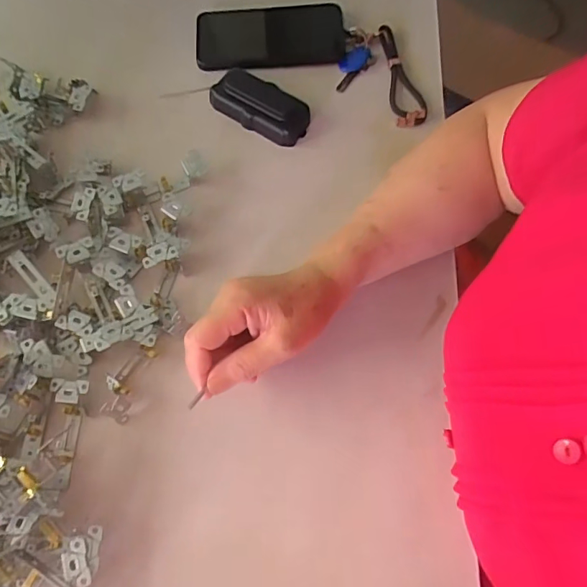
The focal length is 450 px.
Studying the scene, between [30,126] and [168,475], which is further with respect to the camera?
[30,126]

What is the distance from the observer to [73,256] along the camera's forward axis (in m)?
0.393

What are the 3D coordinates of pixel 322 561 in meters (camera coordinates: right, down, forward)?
(0.022, 0.215, 0.352)

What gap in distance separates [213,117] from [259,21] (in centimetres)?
14.4

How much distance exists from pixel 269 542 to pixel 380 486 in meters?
0.101

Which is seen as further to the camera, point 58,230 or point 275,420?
point 58,230

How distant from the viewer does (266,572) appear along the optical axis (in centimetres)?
34.6

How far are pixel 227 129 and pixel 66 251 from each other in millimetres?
220

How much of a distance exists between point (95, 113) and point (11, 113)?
0.086 metres

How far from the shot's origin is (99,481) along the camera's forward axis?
1.155 ft

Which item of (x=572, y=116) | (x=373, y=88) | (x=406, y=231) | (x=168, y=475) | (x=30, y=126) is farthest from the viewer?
(x=373, y=88)

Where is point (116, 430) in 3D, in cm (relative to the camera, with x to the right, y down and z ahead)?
(-15.1, 11.7, 36.5)

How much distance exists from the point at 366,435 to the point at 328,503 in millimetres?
64

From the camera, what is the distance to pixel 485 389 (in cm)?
27.1

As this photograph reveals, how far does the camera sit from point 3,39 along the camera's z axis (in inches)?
20.87

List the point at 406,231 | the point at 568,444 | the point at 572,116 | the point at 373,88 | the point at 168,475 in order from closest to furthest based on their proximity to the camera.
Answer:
the point at 568,444 < the point at 572,116 < the point at 168,475 < the point at 406,231 < the point at 373,88

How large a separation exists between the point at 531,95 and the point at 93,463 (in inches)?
18.05

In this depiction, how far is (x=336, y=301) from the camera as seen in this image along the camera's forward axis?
371 mm

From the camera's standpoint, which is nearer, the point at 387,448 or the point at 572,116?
the point at 572,116

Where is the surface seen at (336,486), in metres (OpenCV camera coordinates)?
(0.034, 0.159, 0.368)

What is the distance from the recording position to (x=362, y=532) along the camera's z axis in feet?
1.179

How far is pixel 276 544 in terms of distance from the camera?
0.353 meters

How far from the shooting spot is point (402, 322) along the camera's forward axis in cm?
42.1
